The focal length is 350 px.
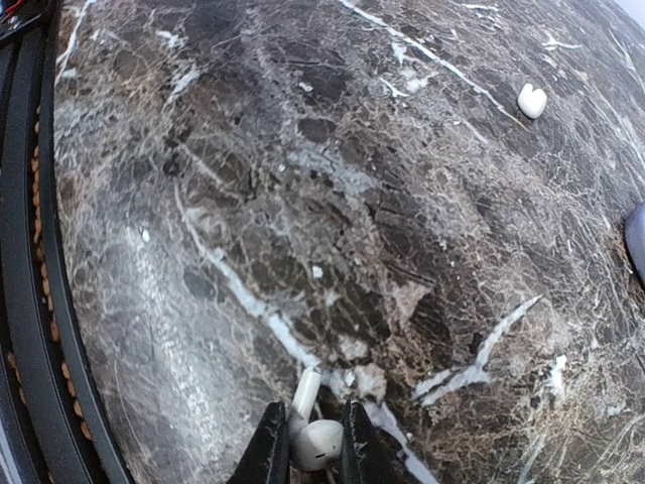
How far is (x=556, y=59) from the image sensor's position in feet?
0.643

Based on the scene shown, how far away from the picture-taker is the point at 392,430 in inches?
4.27

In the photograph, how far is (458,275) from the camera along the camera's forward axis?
130mm

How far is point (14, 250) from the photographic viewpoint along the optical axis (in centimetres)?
12.4

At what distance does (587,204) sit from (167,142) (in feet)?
0.722

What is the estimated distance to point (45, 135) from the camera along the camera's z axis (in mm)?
149

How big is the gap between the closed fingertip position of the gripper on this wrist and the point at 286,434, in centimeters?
2.1

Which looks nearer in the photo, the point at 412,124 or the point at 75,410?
the point at 75,410

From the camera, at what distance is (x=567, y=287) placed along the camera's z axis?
13.0 cm

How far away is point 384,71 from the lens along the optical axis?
0.171 metres

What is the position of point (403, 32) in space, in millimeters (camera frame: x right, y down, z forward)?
(58, -133, 187)

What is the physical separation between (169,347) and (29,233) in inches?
3.81

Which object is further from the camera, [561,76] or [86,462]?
[561,76]

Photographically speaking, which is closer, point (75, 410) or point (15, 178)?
point (75, 410)

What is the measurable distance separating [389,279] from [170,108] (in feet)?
0.434

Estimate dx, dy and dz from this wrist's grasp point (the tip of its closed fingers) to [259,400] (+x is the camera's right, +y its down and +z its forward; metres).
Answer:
(-0.019, 0.003, 0.017)

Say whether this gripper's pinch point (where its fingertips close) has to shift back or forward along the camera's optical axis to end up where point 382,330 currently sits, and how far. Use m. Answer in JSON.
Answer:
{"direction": "forward", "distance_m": 0.028}

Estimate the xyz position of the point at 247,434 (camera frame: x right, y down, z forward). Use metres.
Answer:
(-0.023, 0.066, 0.106)

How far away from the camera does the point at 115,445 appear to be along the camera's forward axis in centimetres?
10.0

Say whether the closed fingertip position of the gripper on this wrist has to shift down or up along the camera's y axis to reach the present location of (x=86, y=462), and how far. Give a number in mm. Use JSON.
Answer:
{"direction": "down", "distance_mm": 35}

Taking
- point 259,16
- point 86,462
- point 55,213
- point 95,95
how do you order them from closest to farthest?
1. point 86,462
2. point 55,213
3. point 95,95
4. point 259,16

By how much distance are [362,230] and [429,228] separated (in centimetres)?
2.9

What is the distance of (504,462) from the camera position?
0.337ft

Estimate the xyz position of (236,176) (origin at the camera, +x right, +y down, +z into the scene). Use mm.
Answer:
(-32, -28, 142)

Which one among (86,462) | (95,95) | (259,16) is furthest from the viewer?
(259,16)

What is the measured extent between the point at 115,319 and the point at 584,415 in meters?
0.205

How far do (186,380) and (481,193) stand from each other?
0.146 metres
